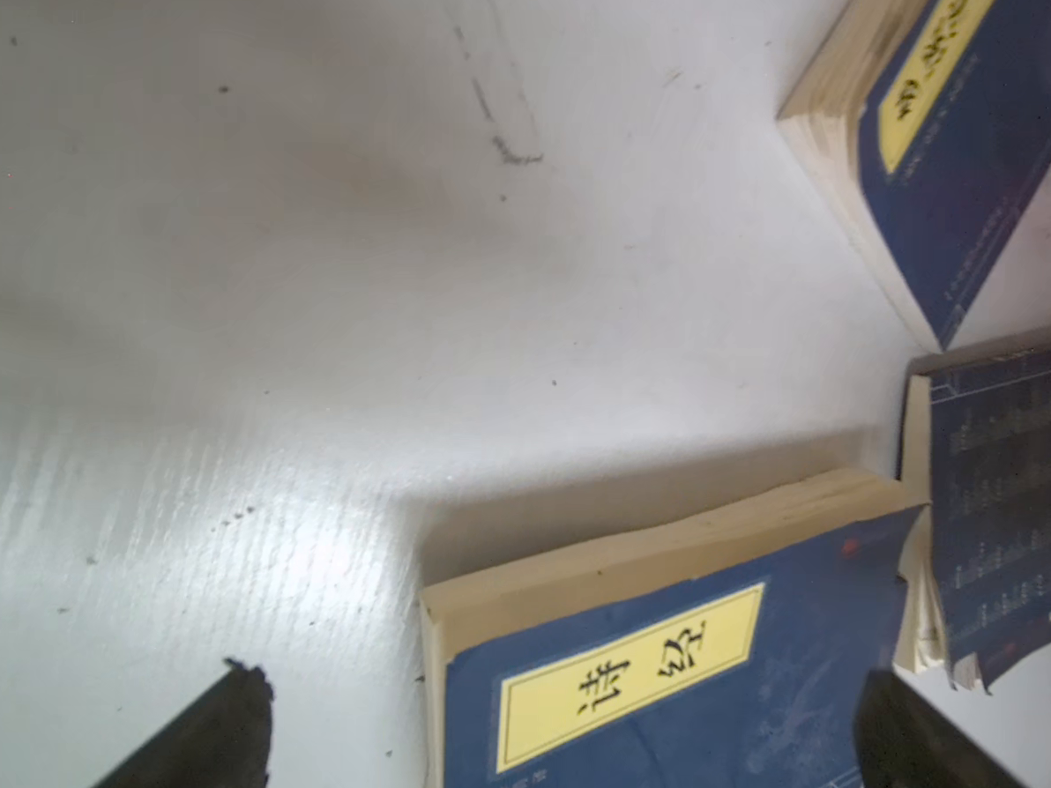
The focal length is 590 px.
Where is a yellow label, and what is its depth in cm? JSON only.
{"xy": [586, 690], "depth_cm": 16.7}
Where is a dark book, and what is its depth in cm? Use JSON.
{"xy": [950, 77], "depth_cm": 21.2}
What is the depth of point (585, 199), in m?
0.170
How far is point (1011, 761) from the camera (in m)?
0.379
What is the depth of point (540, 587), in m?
0.162
